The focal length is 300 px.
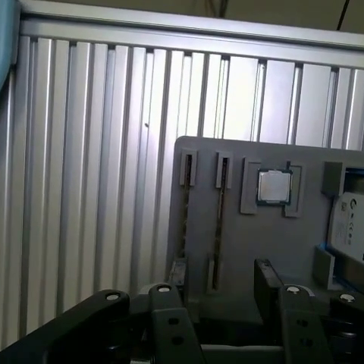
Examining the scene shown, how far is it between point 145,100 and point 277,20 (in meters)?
0.166

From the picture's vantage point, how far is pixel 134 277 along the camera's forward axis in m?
0.333

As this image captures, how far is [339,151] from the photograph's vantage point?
31.0 cm

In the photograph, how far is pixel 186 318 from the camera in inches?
3.55

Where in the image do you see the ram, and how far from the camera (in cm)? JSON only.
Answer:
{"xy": [218, 228], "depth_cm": 31.7}

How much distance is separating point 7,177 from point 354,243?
35.7cm

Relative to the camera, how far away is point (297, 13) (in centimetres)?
31.9

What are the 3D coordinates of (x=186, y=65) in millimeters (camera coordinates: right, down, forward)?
(5, -123, 315)

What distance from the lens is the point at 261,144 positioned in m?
0.312

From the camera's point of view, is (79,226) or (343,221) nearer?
(343,221)

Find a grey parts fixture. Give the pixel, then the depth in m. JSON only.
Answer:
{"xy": [260, 243], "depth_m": 0.319}

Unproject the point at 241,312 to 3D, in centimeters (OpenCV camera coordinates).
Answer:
(6.6, 14.5, 32.6)

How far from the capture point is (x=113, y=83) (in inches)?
12.58

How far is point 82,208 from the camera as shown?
0.330 meters

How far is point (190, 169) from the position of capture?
0.995 ft

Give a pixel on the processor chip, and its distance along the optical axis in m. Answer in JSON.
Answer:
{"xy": [273, 186], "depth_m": 0.302}

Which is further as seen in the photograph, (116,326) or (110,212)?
(110,212)

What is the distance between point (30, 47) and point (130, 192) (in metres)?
0.182

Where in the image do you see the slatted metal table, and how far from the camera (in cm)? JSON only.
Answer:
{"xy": [94, 151], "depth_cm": 32.5}

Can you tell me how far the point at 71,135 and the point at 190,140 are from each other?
126 millimetres

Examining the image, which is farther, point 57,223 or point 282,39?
point 57,223
